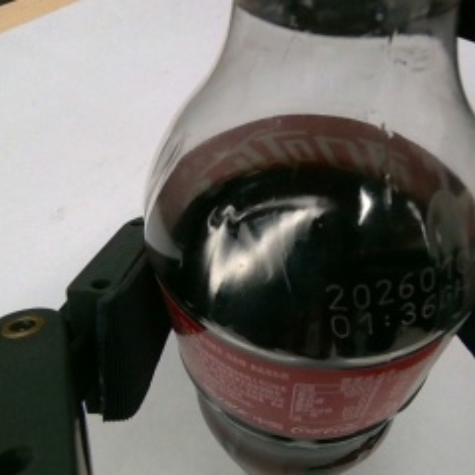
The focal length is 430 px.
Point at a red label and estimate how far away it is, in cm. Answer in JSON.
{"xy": [301, 402], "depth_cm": 7.7}
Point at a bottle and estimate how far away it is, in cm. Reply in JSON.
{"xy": [325, 196], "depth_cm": 6.9}
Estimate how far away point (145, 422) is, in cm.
18.9
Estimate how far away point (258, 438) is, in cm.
9.2
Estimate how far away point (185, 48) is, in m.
0.38
